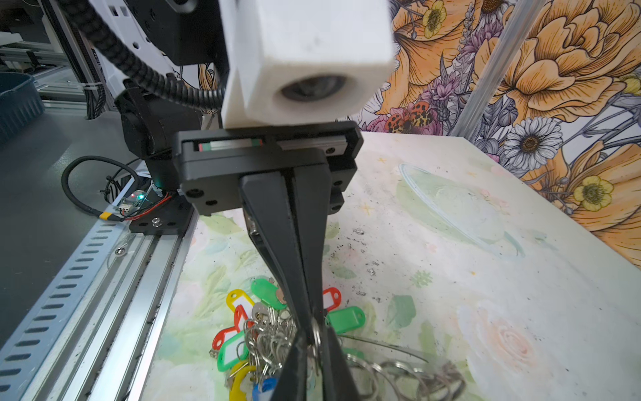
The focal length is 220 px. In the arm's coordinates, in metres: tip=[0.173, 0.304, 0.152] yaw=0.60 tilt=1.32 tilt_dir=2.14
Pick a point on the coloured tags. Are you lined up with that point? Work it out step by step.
Coloured tags: at (239, 347)
Going straight down, the gripper lands: below the picture
Offset right in the picture: about -0.054 m
Offset up in the picture: about 0.044 m
Picture right, in the arm's axes = (cos(yaw), sin(yaw)) = (cos(0.60), sin(0.60)) = (0.825, 0.565)
Picture up, in the arm's axes = (-sin(yaw), cos(yaw)) = (-0.565, 0.825)
Move = offset right * picture right + offset up * picture up = -0.054 * (0.825, 0.565) + 0.044 * (-0.565, 0.825) = (-0.069, 0.006) m
Goal = tip + move = (0.173, 0.304) + (-0.069, 0.006) = (0.104, 0.310) m
Distance to move = sqrt((-0.069)^2 + 0.006^2) = 0.069 m
Lined up (within 0.02 m)? 0.069 >= 0.02, so no
